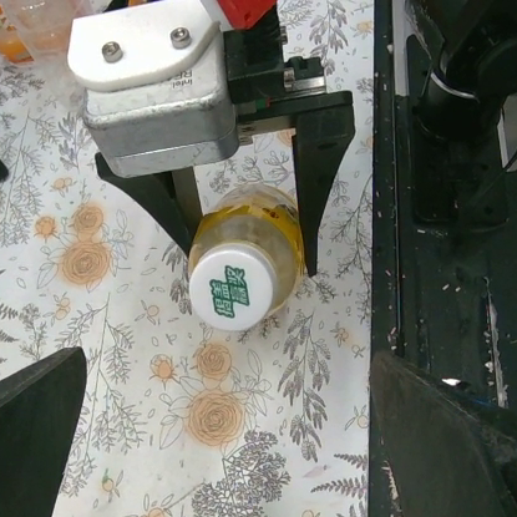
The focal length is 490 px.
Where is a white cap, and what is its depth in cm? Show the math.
Location: (233, 279)
Endpoints: (232, 242), (232, 330)
Size in pixels = 330 - 242 = 88 px
Actual size ≈ 3.0 cm
Distance from the camera = focal length * actual size / size in pixels = 490 * 3.0 / 88 = 16.7 cm
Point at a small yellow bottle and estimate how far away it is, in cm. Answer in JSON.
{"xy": [247, 252], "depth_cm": 16.3}
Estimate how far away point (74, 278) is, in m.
0.407
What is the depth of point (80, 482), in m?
0.346
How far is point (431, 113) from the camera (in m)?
0.389
